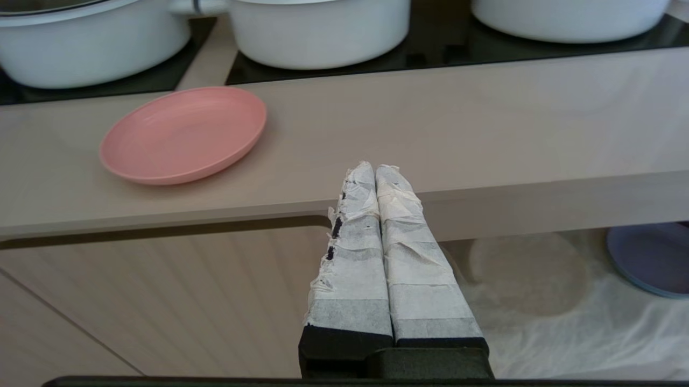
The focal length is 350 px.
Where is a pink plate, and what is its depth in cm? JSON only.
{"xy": [183, 134], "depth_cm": 45.8}
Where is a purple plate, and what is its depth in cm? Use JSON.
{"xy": [649, 258], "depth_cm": 72.6}
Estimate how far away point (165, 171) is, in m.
0.403
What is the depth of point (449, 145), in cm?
41.2
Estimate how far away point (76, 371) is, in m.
0.631
